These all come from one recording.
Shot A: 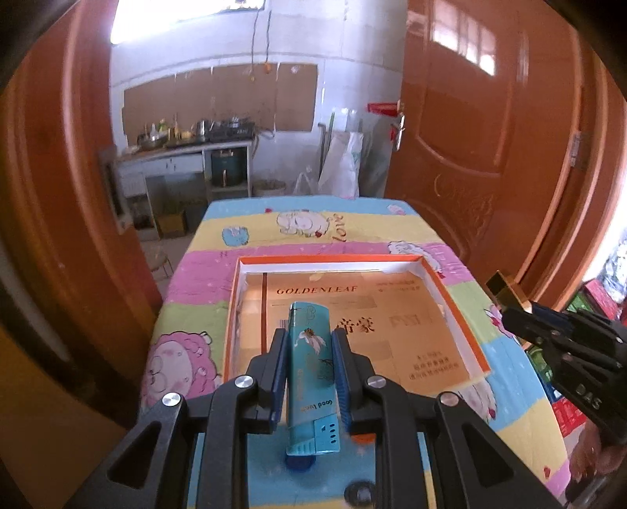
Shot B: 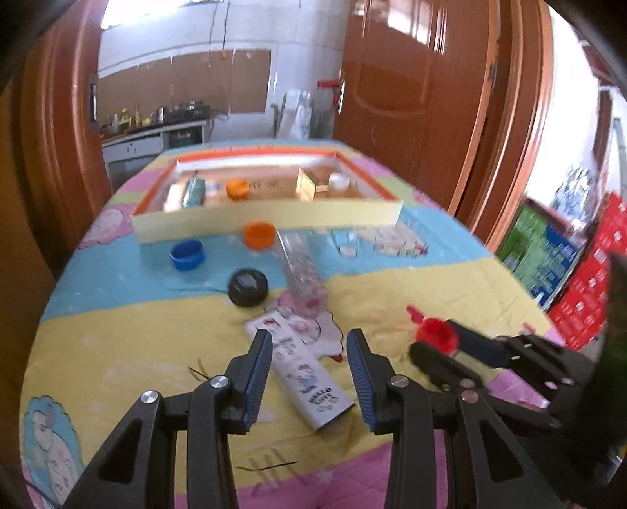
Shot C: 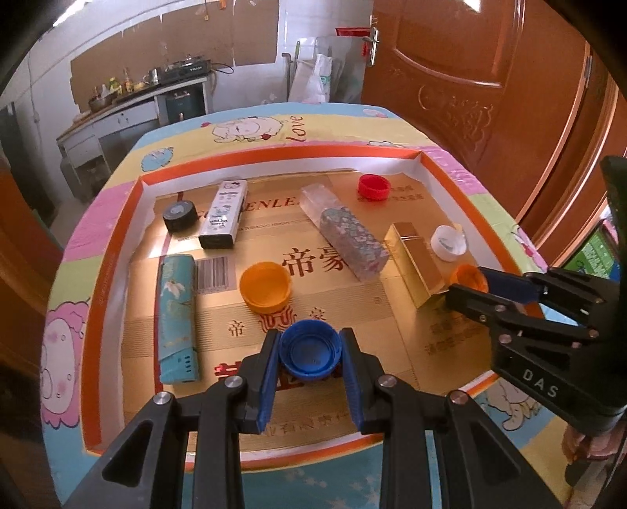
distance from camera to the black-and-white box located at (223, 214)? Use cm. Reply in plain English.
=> The distance from the camera to the black-and-white box located at (223, 214) is 16.6 centimeters.
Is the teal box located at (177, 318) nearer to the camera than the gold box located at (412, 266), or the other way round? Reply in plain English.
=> In the depth comparison of the gold box located at (412, 266) and the teal box located at (177, 318), the closer one is the teal box.
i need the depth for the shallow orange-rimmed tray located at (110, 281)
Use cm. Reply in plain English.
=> From where the picture was taken, the shallow orange-rimmed tray located at (110, 281) is about 12.2 centimeters away.
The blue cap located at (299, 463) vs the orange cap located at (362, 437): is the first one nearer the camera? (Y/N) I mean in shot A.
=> Y.
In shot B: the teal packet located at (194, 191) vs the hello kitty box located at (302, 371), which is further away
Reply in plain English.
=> Depth comparison of the teal packet located at (194, 191) and the hello kitty box located at (302, 371): the farther is the teal packet.
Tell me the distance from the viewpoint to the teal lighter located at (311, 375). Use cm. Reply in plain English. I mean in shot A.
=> The distance between the lens and the teal lighter located at (311, 375) is 10.5 centimeters.
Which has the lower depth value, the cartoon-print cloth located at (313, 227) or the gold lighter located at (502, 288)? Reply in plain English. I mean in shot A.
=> Of the two, the cartoon-print cloth located at (313, 227) and the gold lighter located at (502, 288), the one nearest the camera is the gold lighter.
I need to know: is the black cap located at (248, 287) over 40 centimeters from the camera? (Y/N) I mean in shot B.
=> N.
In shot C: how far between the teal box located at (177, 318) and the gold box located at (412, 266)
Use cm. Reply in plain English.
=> The segment joining the teal box located at (177, 318) and the gold box located at (412, 266) has a length of 14.9 centimeters.
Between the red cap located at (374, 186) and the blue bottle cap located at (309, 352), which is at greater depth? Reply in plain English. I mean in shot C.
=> Comparing how far the red cap located at (374, 186) and the blue bottle cap located at (309, 352) are from the camera, the farther is the red cap.
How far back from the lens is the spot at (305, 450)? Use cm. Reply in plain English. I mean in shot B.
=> The distance from the camera to the spot at (305, 450) is 9.8 centimeters.
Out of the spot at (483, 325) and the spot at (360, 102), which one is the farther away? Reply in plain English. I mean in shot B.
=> Of the spot at (483, 325) and the spot at (360, 102), the more remote from the camera is the spot at (360, 102).
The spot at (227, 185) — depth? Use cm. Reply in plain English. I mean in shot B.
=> From the lens, the spot at (227, 185) is about 28.4 centimeters away.
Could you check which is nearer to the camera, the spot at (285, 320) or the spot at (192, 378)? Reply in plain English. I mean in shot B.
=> Measured from the camera, the closer of the spot at (285, 320) and the spot at (192, 378) is the spot at (192, 378).
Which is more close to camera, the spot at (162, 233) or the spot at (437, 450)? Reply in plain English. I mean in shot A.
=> When the spot at (162, 233) and the spot at (437, 450) are compared by distance to the camera, the closer is the spot at (437, 450).
